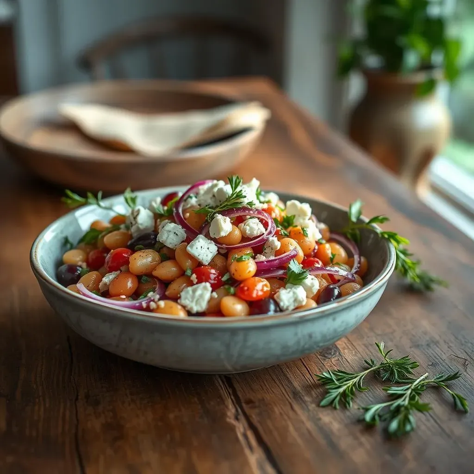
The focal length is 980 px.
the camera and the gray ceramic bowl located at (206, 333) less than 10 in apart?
no
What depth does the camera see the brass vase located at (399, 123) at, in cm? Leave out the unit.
135.2
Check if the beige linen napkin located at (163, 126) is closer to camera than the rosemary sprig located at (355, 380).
no
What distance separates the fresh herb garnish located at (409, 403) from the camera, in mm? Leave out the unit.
564
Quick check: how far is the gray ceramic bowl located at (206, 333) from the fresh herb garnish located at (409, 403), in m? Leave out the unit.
0.128
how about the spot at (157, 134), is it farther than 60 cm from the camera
yes
